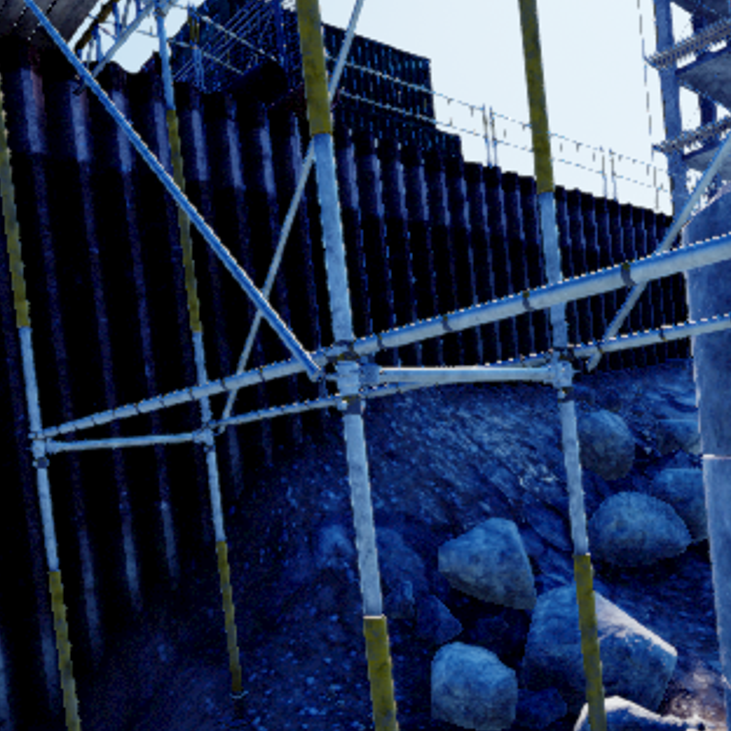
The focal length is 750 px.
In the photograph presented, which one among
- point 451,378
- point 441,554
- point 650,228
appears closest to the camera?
point 451,378

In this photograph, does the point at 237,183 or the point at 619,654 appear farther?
the point at 237,183

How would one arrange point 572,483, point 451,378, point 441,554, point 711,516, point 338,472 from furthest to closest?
point 338,472, point 441,554, point 711,516, point 572,483, point 451,378

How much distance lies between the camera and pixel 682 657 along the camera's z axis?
640 centimetres

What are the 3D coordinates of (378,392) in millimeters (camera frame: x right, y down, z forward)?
(100, 220, 5195)

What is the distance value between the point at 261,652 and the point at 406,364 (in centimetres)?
557

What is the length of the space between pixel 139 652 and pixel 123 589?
77cm

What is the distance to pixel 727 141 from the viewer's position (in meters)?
3.47

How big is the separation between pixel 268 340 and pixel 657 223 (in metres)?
11.4

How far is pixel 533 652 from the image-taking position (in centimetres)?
613

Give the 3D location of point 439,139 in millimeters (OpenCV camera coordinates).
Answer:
(1827, -5217, 18891)

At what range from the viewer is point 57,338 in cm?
857

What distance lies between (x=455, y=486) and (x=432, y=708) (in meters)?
4.04

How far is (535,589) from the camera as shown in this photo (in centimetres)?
787

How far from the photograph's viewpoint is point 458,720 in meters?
6.02

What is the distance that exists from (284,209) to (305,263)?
800 millimetres

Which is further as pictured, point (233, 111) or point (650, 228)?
point (650, 228)

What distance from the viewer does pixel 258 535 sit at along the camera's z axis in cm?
922

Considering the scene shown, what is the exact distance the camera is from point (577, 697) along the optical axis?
5934 millimetres

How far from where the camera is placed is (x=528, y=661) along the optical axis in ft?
20.3

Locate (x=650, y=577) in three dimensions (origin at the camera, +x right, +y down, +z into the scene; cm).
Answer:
(361, 271, 901)

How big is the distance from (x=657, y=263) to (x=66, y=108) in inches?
340
